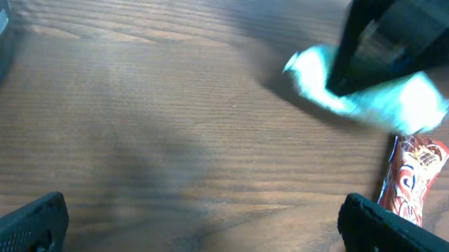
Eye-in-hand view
The depth of the teal packet at (401, 105) is 0.228 m.
The left-right offset of the teal packet at (401, 105) with respect to the end effector is 0.166 m right.
